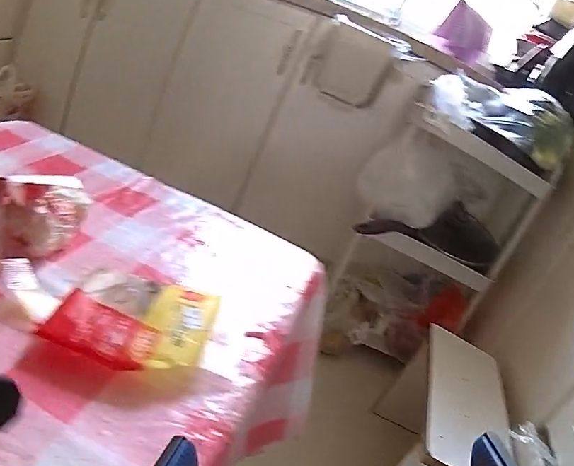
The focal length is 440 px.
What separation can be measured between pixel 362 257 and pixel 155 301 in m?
0.958

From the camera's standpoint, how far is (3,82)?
1.194 m

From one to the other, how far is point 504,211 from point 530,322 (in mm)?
415

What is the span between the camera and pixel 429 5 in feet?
4.407

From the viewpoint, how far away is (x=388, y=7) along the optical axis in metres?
1.484

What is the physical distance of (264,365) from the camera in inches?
11.52

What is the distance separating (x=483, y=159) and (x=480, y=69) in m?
0.762

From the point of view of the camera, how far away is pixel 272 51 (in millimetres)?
1141

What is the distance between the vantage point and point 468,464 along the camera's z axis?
493 millimetres

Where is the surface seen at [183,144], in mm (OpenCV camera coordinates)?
(-313, -277, 1288)

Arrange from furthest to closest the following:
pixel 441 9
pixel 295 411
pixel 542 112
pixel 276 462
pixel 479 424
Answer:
pixel 441 9 > pixel 542 112 > pixel 276 462 > pixel 479 424 > pixel 295 411

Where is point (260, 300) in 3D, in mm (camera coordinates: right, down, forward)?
(-22, 56, 359)

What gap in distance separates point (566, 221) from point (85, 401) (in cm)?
94.0

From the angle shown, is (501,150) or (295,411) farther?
(501,150)

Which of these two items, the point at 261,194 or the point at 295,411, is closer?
the point at 295,411

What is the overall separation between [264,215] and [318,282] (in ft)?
2.830

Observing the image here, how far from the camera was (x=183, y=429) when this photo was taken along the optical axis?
0.217m

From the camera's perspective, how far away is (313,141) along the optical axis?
1173 mm

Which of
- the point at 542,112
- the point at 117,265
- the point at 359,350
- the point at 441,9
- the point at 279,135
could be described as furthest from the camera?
the point at 441,9

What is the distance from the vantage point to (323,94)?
112.7 centimetres

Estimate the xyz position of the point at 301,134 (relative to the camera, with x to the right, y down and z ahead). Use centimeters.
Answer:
(3.4, -27.2, 117.9)

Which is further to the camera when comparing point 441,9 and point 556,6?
point 441,9

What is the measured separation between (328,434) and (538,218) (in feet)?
2.325
